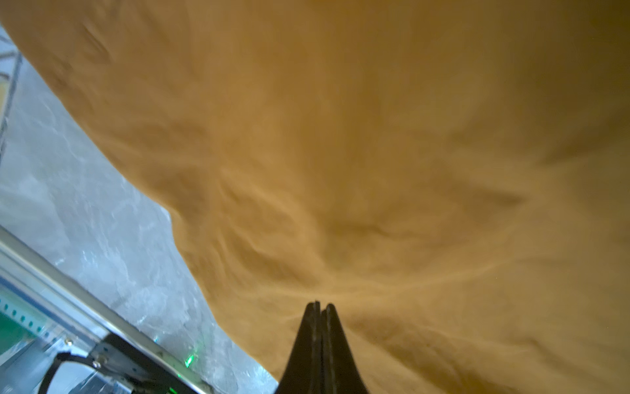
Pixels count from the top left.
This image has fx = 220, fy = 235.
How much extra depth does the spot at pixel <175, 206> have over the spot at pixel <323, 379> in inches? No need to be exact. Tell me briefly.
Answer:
Just about 3 in.
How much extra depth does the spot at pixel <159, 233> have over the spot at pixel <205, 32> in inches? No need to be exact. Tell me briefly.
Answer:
Just about 3 in.
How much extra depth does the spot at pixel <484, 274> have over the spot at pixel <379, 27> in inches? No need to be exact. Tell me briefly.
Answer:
Just about 1 in.
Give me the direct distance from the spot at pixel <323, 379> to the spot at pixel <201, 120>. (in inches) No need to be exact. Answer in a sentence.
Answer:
That's roughly 5 in.
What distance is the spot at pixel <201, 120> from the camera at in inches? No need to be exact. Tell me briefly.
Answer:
Somewhere near 5 in.
